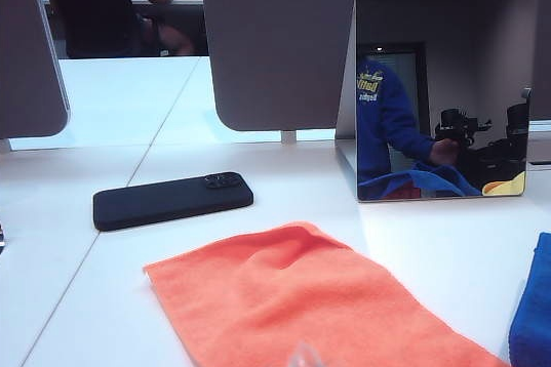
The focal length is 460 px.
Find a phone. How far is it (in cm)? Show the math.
Position in the image: (167, 201)
Edge pixels: (93, 212), (249, 189)
Size in pixels = √((249 − 93)² + (212 − 189)²) = 158 px
Actual size ≈ 16.1 cm
Distance = focal length × actual size / size in pixels = 460 × 16.1 / 158 = 46.9 cm
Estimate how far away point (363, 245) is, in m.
0.44
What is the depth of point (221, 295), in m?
0.36
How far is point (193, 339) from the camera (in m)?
0.32
